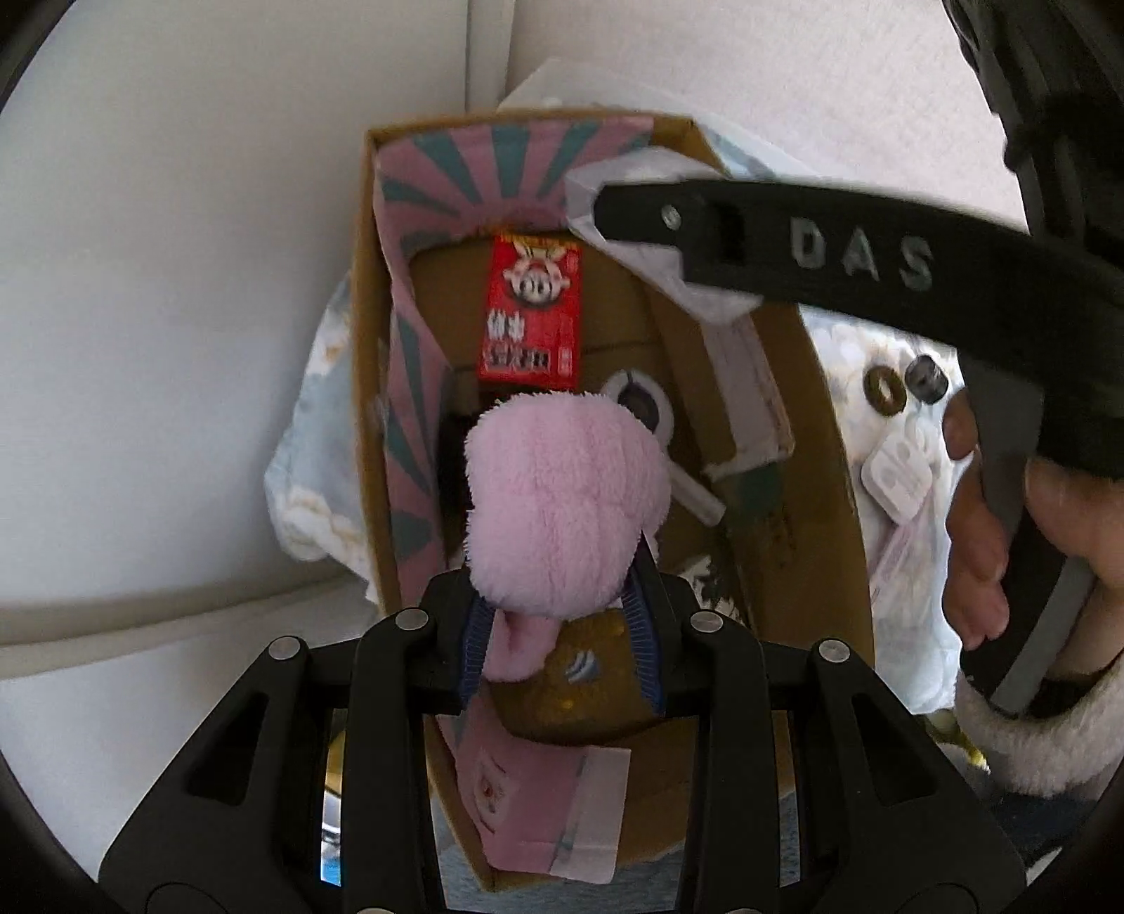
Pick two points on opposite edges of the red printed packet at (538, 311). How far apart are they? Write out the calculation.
Real size ≈ 4.9 cm
Edge pixels: (485, 309), (581, 314)
Size in pixels = √((581 - 485)² + (314 - 309)²) = 96 px
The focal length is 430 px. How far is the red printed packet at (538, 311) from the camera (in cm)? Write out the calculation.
Depth = focal length × real size / size in pixels = 430 × 4.9 / 96 = 21.9 cm
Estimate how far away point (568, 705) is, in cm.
20.0
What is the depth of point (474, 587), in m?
0.09
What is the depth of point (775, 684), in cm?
6.4
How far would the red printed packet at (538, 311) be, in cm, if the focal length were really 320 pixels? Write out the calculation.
Depth = focal length × real size / size in pixels = 320 × 4.9 / 96 = 16.3 cm
